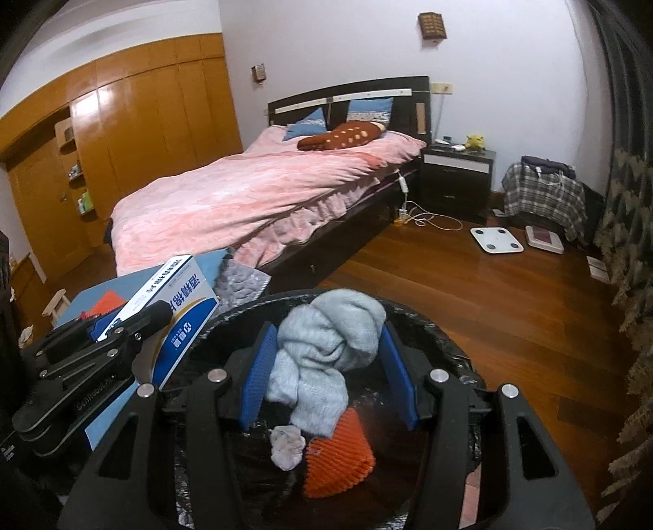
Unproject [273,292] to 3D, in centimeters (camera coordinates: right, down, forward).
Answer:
(-21.3, 9.7, 97.0)

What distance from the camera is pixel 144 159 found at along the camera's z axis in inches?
89.37

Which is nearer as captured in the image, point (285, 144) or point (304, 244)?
point (304, 244)

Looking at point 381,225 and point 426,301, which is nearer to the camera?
point 426,301

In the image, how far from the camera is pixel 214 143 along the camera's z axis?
9.706 ft

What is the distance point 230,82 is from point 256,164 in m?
2.646

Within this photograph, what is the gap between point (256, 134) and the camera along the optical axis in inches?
117.76

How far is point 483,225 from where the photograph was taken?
1.417 meters

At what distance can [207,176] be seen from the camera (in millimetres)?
1400

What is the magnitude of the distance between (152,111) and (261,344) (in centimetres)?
354.0

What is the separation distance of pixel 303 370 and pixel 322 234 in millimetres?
1006

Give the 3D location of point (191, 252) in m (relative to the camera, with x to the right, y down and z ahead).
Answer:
(-0.425, -0.045, 0.701)

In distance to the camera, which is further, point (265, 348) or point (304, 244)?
point (304, 244)

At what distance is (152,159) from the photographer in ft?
7.759

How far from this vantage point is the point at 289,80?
2170 millimetres

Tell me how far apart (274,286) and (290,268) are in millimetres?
102

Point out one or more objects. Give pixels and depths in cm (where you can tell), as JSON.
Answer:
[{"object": "bunched grey cloth", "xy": [327, 355], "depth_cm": 11.1}, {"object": "small pale wad", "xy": [288, 442]}]

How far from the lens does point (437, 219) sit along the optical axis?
5.135ft
